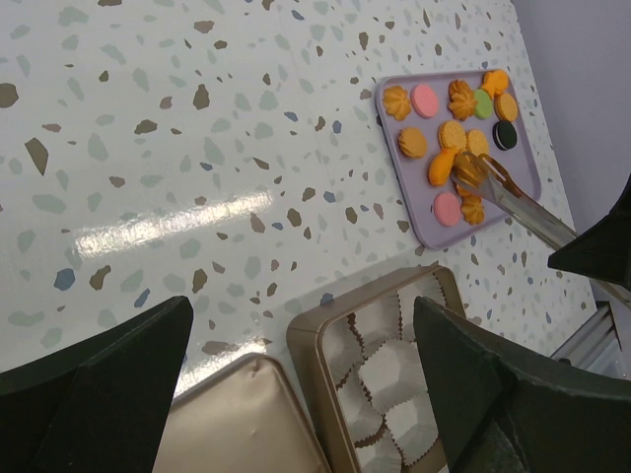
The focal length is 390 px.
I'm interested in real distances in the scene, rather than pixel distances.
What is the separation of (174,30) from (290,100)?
0.121 m

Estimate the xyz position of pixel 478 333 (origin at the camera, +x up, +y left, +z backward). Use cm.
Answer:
(-2.5, -4.1, -10.1)

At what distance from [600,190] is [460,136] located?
351mm

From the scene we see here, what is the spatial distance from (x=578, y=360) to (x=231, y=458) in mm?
599

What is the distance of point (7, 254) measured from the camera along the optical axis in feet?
0.838

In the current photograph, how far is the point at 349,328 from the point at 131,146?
9.77 inches

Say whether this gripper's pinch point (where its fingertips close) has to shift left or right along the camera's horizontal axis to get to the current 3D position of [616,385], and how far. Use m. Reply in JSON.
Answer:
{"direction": "right", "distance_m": 0.058}

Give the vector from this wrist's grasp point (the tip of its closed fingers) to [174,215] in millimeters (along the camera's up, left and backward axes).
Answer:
(45, 114, -169)

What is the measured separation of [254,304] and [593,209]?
66.5cm

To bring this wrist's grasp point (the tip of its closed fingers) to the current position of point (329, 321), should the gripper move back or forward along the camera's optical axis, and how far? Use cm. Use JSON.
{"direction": "forward", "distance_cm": 17.3}

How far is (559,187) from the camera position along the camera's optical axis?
68.4 centimetres

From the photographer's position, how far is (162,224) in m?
0.312

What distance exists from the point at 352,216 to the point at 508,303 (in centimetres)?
29.8

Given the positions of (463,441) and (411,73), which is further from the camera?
(411,73)

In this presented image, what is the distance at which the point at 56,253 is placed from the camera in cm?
27.0

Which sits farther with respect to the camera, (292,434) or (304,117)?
(304,117)

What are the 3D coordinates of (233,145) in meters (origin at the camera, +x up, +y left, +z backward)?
(0.087, 0.082, -0.353)

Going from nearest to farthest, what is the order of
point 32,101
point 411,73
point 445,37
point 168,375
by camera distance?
point 168,375, point 32,101, point 411,73, point 445,37

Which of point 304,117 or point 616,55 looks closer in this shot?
point 304,117

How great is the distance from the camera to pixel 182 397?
30.3 centimetres

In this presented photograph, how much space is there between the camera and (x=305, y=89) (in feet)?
1.329

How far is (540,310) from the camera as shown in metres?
0.599

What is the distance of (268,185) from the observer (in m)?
0.368

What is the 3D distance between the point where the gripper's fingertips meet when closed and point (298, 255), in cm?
22.9

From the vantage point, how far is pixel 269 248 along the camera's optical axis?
36.1cm

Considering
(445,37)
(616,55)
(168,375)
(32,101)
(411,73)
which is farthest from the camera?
(616,55)

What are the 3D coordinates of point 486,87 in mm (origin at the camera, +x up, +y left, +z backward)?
(229, -247, -572)
